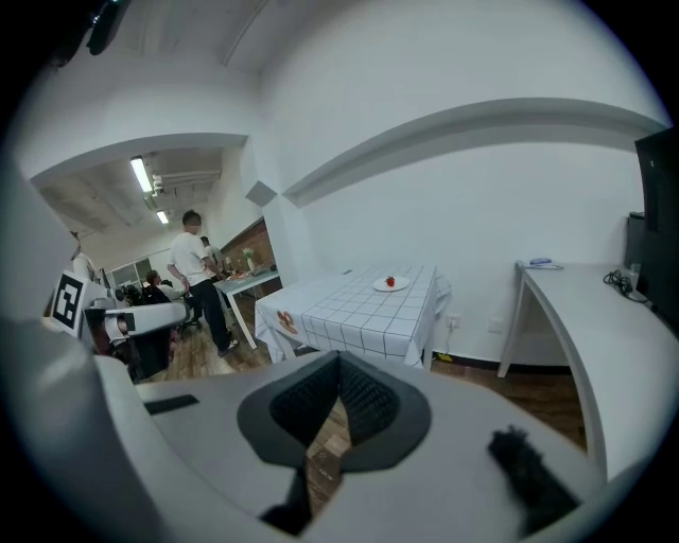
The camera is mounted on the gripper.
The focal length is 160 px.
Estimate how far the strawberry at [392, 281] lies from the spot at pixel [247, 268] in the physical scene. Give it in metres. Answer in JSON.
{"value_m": 3.07}
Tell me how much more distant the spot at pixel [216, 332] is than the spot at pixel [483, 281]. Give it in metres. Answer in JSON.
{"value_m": 0.77}
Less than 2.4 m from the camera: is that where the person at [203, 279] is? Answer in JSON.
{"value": true}
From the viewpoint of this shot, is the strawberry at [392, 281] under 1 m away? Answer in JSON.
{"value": true}
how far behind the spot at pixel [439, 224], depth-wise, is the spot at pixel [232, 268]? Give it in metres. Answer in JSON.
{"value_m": 2.96}
